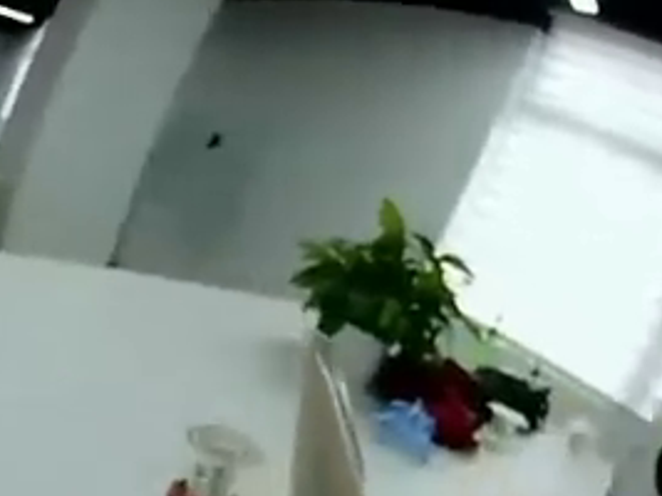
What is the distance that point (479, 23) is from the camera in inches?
102.24

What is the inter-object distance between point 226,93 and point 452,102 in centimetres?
152.7

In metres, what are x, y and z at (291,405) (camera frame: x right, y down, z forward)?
(-0.065, 0.257, 0.833)

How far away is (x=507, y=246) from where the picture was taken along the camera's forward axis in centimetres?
232.1

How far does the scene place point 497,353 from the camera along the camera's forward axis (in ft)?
5.495

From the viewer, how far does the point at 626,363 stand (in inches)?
76.63

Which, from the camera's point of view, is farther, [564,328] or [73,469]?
[564,328]

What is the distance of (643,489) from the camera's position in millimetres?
147

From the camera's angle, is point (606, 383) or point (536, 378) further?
point (606, 383)

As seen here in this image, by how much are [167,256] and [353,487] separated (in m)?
3.420

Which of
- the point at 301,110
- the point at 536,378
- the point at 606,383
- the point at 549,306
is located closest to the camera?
the point at 536,378

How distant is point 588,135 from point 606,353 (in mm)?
995

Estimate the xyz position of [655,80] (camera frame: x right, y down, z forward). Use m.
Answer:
(1.498, -0.904, 2.067)

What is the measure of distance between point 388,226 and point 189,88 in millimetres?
2928

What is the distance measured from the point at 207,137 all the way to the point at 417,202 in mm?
1541

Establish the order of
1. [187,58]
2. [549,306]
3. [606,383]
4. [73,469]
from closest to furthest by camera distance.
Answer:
[73,469] < [606,383] < [549,306] < [187,58]

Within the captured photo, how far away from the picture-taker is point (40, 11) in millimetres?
4876

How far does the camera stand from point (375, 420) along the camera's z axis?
0.920 m

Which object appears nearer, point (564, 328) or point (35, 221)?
point (564, 328)

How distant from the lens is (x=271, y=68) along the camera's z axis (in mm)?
3243

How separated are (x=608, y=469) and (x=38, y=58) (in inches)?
129.87

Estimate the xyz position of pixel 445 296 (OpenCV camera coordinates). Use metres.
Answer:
(0.226, 0.091, 1.027)

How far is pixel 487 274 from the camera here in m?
2.341
